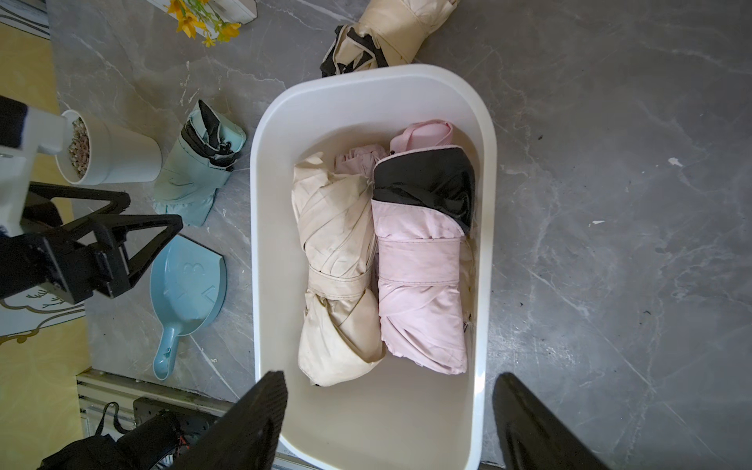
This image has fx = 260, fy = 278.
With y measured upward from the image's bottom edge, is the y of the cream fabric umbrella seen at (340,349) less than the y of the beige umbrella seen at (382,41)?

yes

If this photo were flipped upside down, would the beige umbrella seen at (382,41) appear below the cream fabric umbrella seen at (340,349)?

yes

